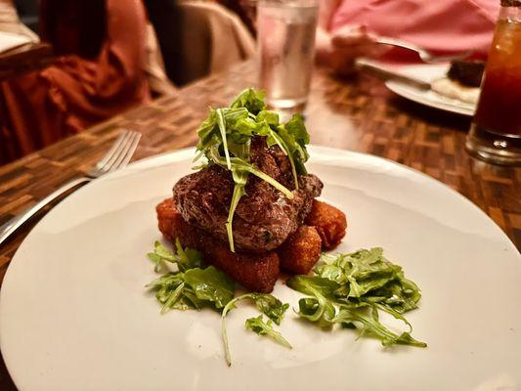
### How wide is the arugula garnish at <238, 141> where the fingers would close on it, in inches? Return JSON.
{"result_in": 2.9}

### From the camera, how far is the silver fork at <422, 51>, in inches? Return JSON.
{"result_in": 35.3}

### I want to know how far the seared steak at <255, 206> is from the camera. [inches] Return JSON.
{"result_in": 17.9}

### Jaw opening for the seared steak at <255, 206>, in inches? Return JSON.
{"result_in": 3.7}

